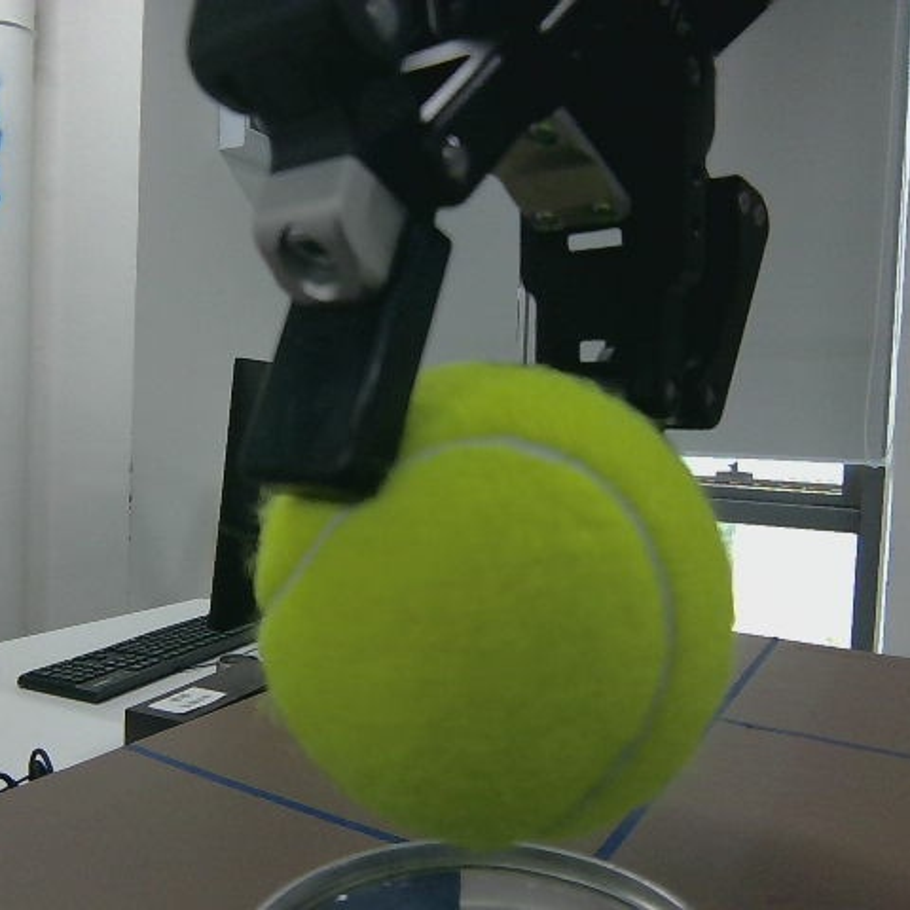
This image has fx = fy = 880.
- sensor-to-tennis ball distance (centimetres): 10.1
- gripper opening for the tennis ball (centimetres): 6.1
